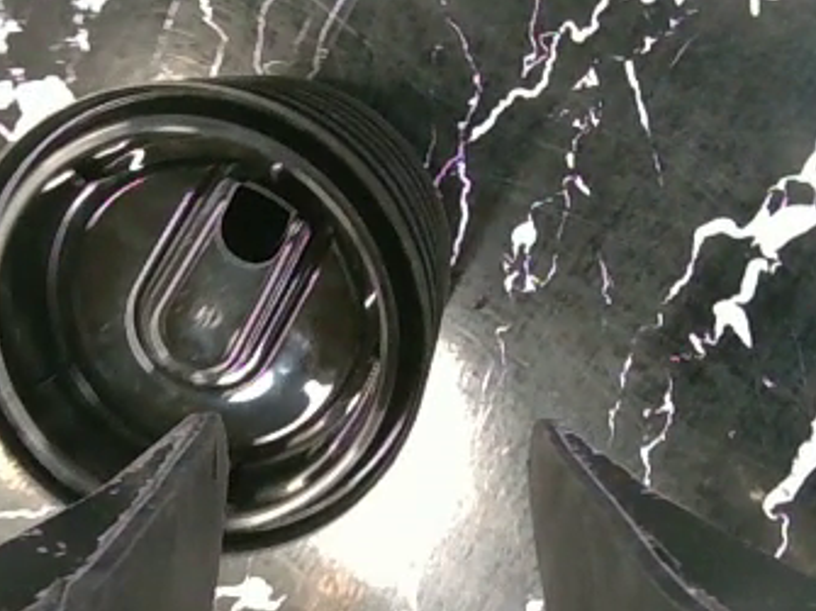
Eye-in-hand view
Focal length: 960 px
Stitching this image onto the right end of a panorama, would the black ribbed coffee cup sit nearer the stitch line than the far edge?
Yes.

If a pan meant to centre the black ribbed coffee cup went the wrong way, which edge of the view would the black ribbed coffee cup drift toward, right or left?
Left.

